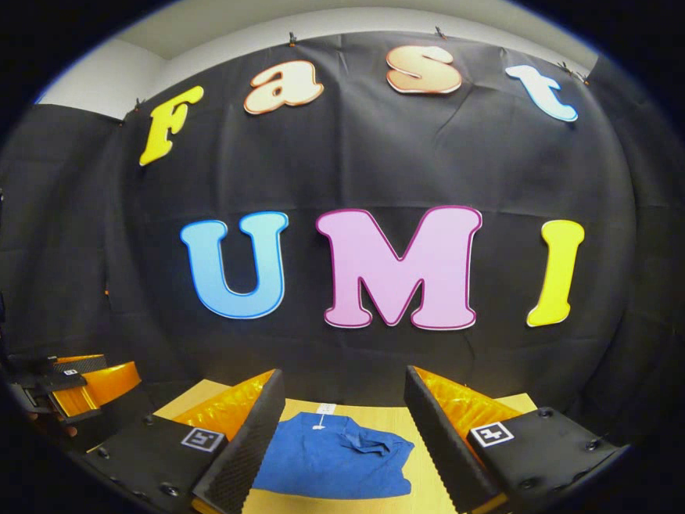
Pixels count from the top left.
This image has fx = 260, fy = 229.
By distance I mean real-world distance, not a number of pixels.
Operator: How much is the distance from the spot at (488, 389) to the spot at (180, 184)?
Robot: About 114.2 cm
Operator: Order the spot at (541, 278) and the spot at (180, 184) by distance to the camera: which is closest?
Robot: The spot at (541, 278)
Operator: distance camera the spot at (488, 389)
Robot: About 55.5 cm
Operator: whether the spot at (209, 285) is farther from the viewer than the spot at (472, 347)
Return a boolean.
Robot: True
Operator: Roughly how far is the spot at (415, 164) from the spot at (209, 285) in the actual scene?
Robot: About 65.0 cm
Operator: Find the distance between the spot at (306, 154) and the camera.
Robot: About 57.3 cm
Operator: How far from the camera would you say the spot at (415, 164) is?
Robot: About 52.0 cm
